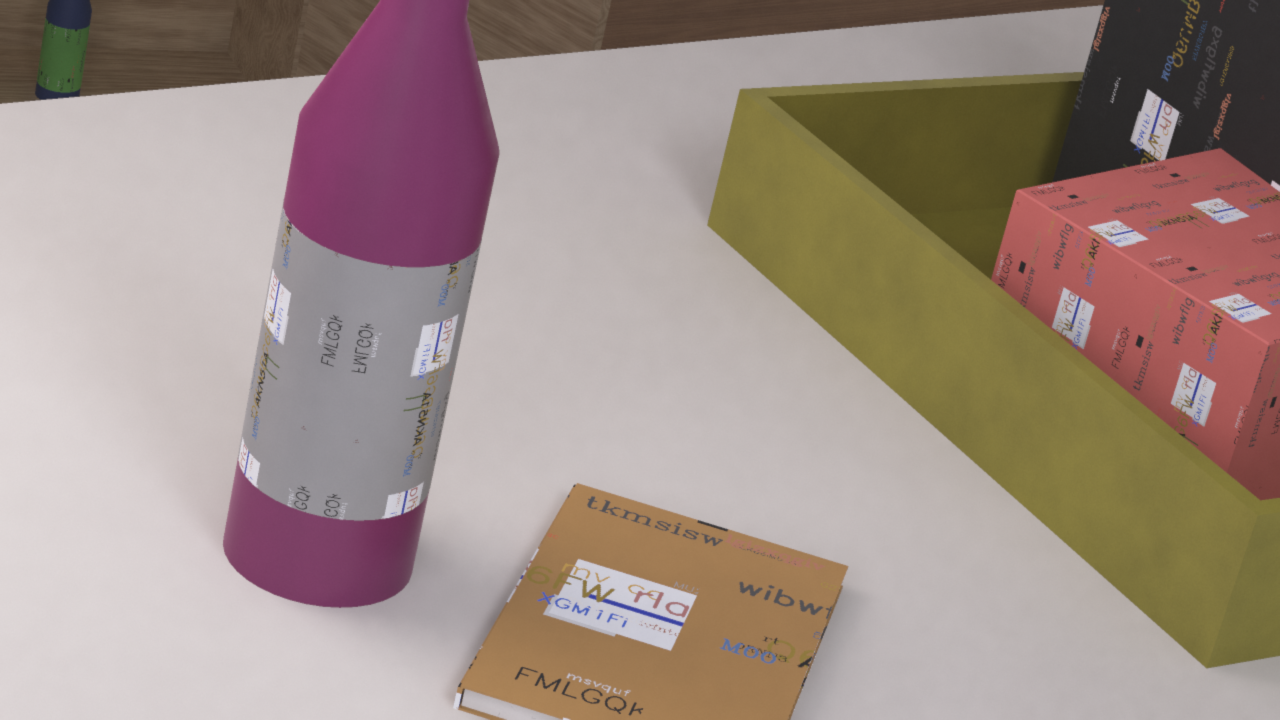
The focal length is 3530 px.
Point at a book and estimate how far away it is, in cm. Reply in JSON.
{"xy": [652, 621], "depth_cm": 138.6}
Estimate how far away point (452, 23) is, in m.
1.282
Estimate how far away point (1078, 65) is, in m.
2.053
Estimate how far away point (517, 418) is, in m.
1.533
